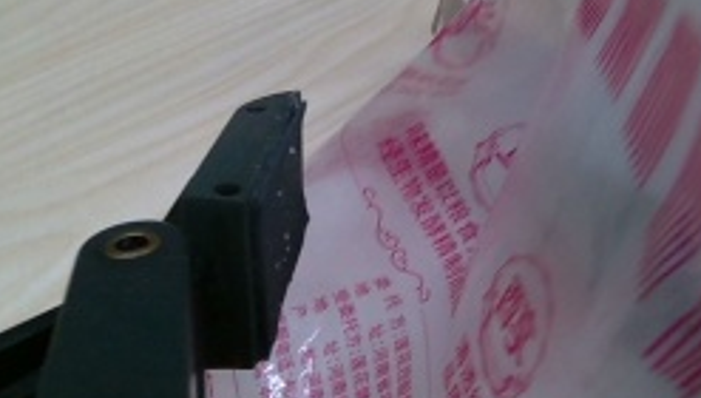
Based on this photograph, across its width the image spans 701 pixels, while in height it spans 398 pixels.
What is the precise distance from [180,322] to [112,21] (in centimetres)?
25.9

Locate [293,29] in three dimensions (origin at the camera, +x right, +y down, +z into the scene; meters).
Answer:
(-0.028, -0.084, 0.301)

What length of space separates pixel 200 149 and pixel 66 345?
19.0 centimetres

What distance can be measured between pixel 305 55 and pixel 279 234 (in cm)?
21.3

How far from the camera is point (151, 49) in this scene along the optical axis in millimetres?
280

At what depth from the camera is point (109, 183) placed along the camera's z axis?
233 millimetres

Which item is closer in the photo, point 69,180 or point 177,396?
point 177,396

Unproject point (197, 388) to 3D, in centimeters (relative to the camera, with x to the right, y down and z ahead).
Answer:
(-1.5, 1.8, 6.4)

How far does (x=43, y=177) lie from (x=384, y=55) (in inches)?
6.19

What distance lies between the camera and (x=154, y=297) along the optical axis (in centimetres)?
7.0

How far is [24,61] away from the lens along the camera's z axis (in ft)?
0.872

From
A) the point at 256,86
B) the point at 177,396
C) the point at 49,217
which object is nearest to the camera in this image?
the point at 177,396

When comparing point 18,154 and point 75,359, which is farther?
point 18,154

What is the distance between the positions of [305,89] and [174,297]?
0.215m

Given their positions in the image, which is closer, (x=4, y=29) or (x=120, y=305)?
(x=120, y=305)

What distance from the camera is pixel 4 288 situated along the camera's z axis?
204 mm

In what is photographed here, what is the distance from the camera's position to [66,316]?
0.067 m

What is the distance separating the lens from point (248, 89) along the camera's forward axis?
27.1 centimetres

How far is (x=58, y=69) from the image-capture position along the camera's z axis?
0.870 ft

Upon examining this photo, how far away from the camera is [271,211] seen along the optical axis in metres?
0.086

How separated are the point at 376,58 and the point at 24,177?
0.516 ft

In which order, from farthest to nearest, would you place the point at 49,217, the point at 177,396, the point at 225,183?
the point at 49,217 → the point at 225,183 → the point at 177,396

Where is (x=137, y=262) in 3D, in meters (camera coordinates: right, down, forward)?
(-0.025, 0.007, 0.075)
